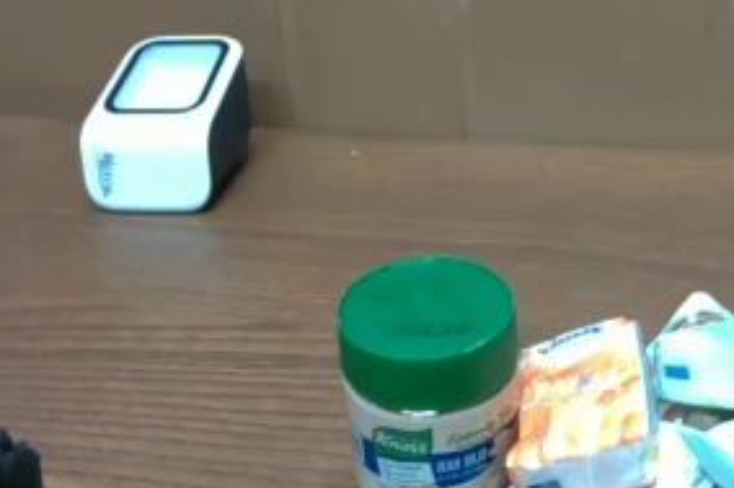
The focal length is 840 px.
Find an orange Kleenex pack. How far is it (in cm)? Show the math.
Pixel: (582, 455)
Edge pixels: (520, 426), (652, 400)
Size in pixels = √((652 - 520)² + (426 - 400)²) = 135 px
True size ≈ 4.7 cm
Distance = focal length · true size / size in pixels = 840 · 4.7 / 135 = 29.2 cm
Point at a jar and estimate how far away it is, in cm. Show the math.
Pixel: (427, 313)
Edge pixels: (347, 395), (515, 395)
Size in pixels = 515 - 347 = 168 px
True size ≈ 5.9 cm
Distance = focal length · true size / size in pixels = 840 · 5.9 / 168 = 29.5 cm
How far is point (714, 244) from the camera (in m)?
0.493
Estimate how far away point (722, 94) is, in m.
0.595
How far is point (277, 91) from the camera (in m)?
0.687
